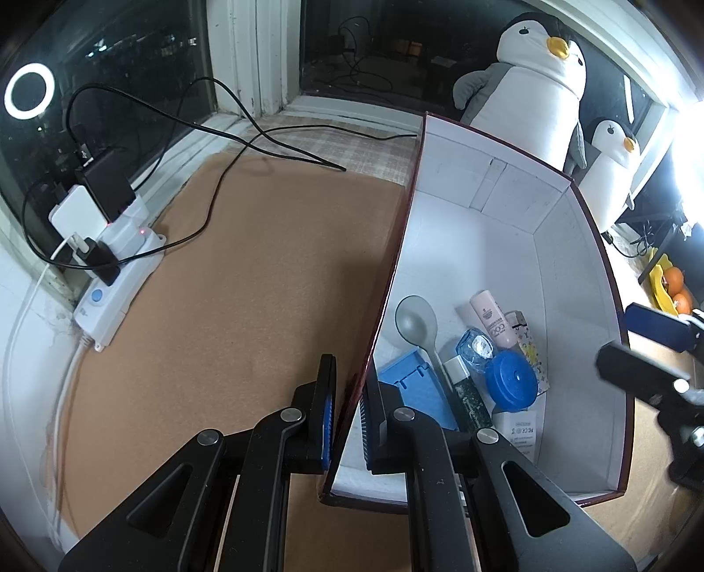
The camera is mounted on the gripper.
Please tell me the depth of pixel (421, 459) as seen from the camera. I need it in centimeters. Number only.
5.9
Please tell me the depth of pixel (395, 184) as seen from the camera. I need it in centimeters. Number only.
31.1
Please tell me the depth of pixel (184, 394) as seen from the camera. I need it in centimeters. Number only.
17.2
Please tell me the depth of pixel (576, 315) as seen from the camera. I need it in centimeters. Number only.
18.1
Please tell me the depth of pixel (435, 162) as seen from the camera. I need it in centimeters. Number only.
26.7
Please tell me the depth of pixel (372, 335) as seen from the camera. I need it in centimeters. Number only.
10.6
